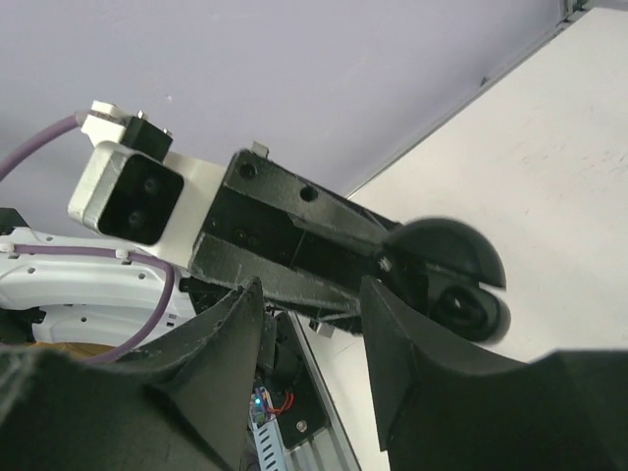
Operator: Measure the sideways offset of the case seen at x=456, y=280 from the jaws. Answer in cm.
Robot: 5.0 right
